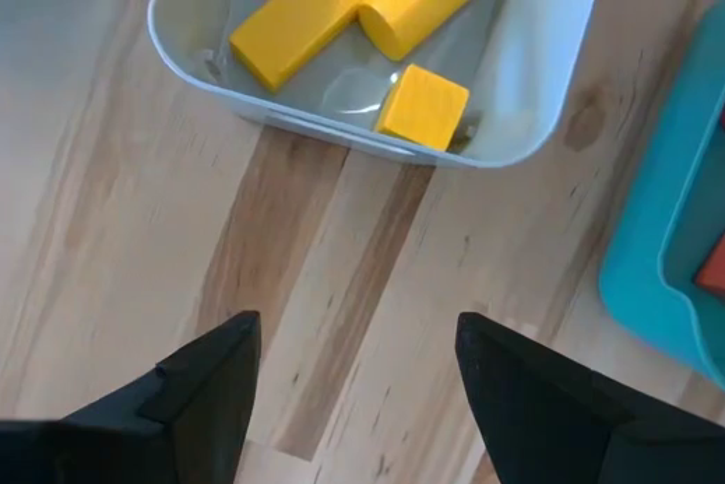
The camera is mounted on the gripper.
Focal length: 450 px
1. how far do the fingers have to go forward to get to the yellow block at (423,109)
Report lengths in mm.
107 millimeters.
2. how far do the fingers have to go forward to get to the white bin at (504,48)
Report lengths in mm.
129 millimeters.
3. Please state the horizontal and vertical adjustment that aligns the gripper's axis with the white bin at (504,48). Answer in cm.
In the end effector's frame, pointing the fingers straight at the white bin at (504,48) calls for a shift of 7.1 centimeters to the right and 7.4 centimeters up.
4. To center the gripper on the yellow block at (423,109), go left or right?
Should be right.
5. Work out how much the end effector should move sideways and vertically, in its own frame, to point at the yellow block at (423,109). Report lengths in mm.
Move the gripper 31 millimeters to the right and 48 millimeters up.
